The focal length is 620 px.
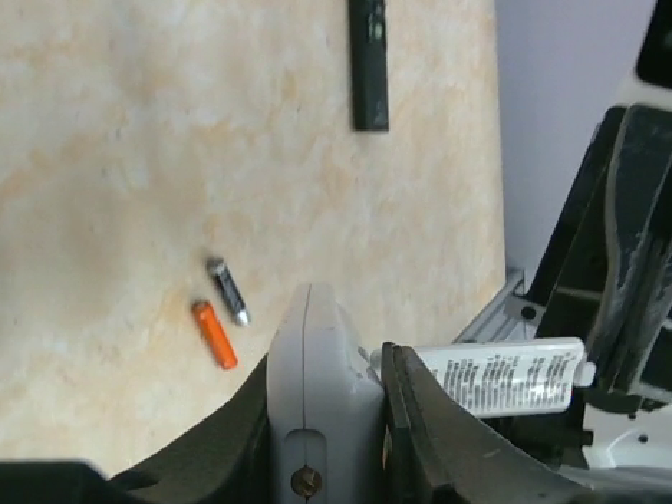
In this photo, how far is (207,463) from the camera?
8.2 centimetres

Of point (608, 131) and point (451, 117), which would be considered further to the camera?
point (451, 117)

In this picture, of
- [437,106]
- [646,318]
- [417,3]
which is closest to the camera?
[646,318]

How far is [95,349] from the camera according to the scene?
0.278 m

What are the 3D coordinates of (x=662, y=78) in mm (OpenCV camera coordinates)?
(133, -70, 252)

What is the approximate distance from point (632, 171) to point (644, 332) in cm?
7.1

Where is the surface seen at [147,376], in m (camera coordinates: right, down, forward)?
(-0.093, 0.062, 0.303)

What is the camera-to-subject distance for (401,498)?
0.102 metres

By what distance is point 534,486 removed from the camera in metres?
0.077

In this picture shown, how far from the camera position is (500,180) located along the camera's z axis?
30.38 inches

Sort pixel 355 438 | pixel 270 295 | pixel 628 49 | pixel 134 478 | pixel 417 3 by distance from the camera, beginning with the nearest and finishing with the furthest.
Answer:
pixel 134 478 → pixel 355 438 → pixel 270 295 → pixel 417 3 → pixel 628 49

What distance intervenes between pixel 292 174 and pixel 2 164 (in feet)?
0.624

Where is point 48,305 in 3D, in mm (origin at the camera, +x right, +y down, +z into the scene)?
(-120, 22, 258)

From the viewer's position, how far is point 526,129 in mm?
782

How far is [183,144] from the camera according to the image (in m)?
0.320

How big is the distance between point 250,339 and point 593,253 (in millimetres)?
208

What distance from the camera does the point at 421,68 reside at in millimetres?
558

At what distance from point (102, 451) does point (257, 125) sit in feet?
0.646

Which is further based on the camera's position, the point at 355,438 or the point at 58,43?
the point at 58,43

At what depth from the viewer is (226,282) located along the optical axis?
33.9 cm

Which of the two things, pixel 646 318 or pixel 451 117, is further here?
pixel 451 117

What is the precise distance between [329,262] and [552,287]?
0.209 m

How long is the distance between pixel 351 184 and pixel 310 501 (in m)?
0.377
